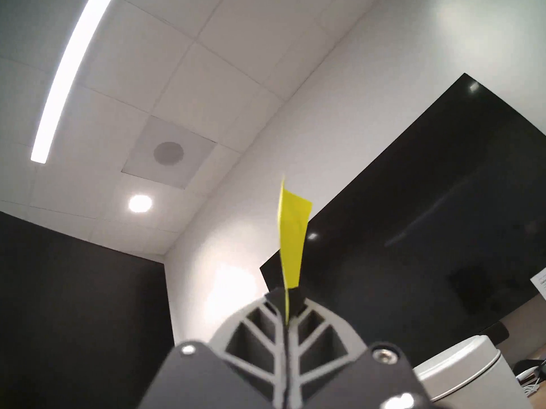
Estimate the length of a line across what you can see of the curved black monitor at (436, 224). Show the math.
Physical size ≈ 95.1 cm
Edge pixels: (374, 159), (516, 307)
Size in pixels = √((516 − 374)² + (307 − 159)²) = 205 px
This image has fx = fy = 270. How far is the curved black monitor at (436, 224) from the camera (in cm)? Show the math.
Distance = focal length × physical size ÷ size in pixels = 270 × 95.1 ÷ 205 = 125.3 cm
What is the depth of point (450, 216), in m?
1.173
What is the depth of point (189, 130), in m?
2.144
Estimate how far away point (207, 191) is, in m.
2.752
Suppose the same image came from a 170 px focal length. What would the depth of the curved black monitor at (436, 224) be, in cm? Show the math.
Distance = focal length × physical size ÷ size in pixels = 170 × 95.1 ÷ 205 = 78.9 cm
